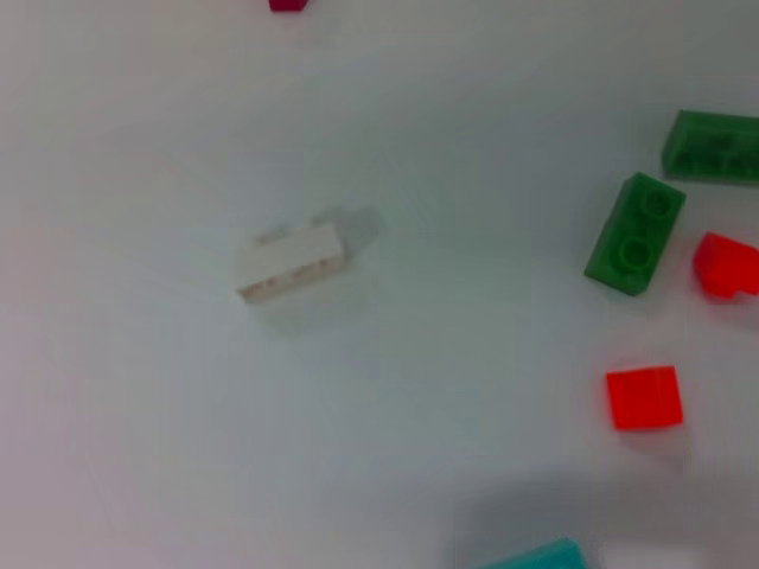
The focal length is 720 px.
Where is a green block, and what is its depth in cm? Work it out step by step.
Location: (638, 225)
Endpoints: (612, 287), (659, 181)
Size in pixels = sqrt((659 - 612)^2 + (287 - 181)^2) = 116 px
Real size: about 3.2 cm
Depth = focal length * real size / size in pixels = 720 * 3.2 / 116 = 19.9 cm
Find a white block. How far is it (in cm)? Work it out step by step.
Location: (278, 266)
Endpoints: (237, 281), (339, 241)
Size in pixels = sqrt((339 - 237)^2 + (281 - 241)^2) = 110 px
Real size: about 3.0 cm
Depth = focal length * real size / size in pixels = 720 * 3.0 / 110 = 19.6 cm
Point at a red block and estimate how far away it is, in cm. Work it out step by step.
Location: (644, 396)
Endpoints: (611, 403), (679, 395)
Size in pixels = sqrt((679 - 611)^2 + (403 - 395)^2) = 68 px
Real size: about 1.8 cm
Depth = focal length * real size / size in pixels = 720 * 1.8 / 68 = 19.1 cm
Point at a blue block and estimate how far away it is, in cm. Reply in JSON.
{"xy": [565, 551], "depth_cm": 19.0}
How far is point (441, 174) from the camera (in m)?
0.216
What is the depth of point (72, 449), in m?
0.198
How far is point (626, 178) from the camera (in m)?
0.217
